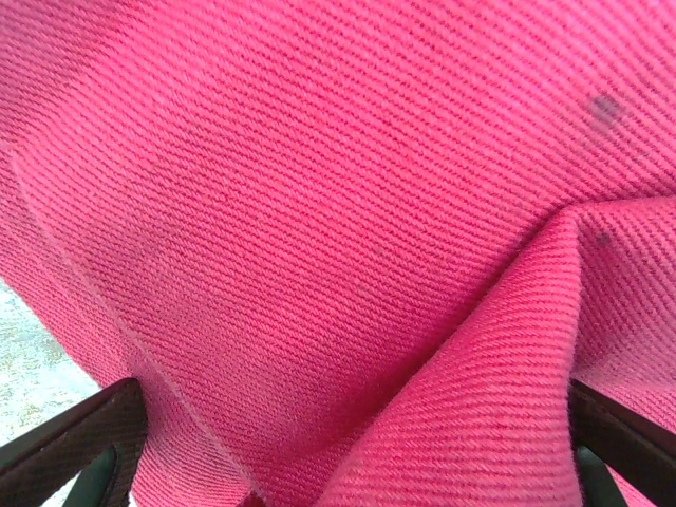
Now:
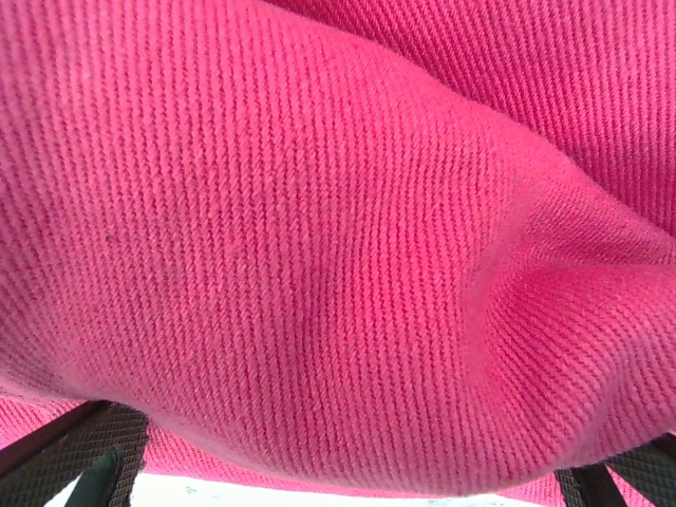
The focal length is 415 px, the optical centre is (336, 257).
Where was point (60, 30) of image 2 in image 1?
out of view
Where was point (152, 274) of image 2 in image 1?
out of view
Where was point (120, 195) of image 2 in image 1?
out of view
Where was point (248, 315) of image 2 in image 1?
out of view
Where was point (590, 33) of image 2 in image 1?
out of view
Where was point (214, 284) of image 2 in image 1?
out of view
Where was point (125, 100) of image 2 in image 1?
out of view
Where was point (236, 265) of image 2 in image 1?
out of view
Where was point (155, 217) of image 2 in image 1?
out of view
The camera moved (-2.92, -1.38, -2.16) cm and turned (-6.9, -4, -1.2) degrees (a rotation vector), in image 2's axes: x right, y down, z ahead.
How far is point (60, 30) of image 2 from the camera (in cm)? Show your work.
Match in image 1: out of view, so can't triangulate
Estimated depth: about 5.9 cm
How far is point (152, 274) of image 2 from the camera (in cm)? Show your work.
Match in image 1: out of view, so can't triangulate
Estimated depth: about 6.4 cm
